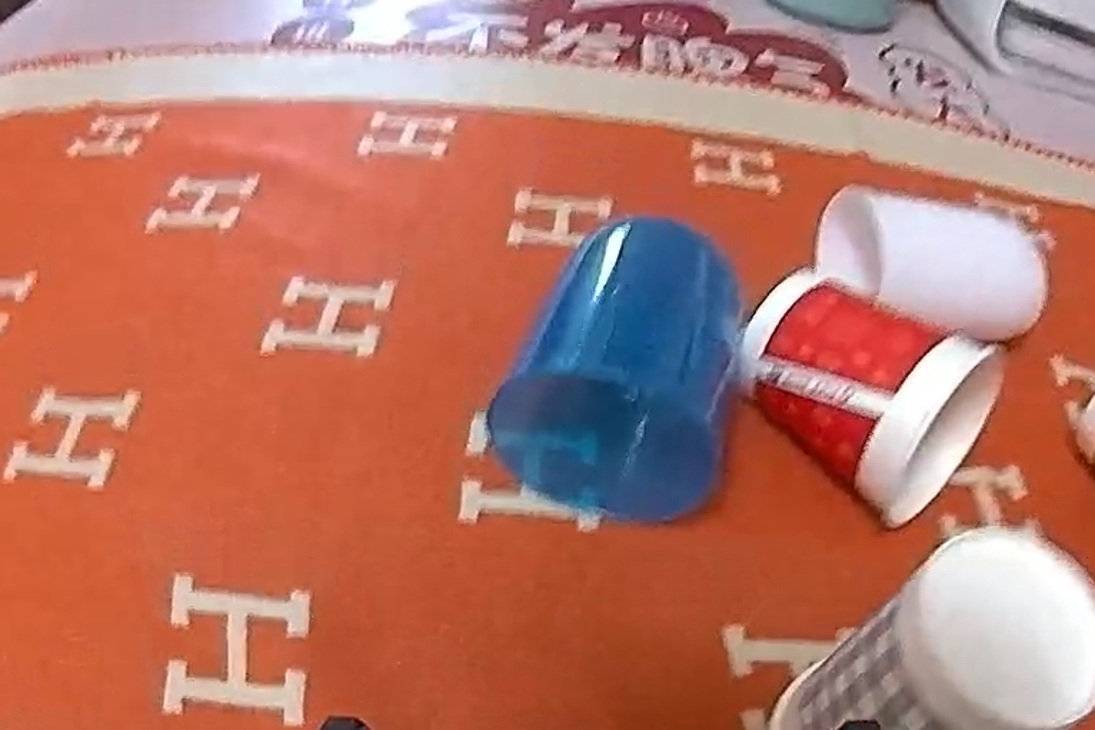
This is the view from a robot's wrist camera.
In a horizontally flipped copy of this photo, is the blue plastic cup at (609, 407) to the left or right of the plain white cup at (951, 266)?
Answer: right
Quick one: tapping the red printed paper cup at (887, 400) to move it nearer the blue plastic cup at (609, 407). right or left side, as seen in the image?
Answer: right
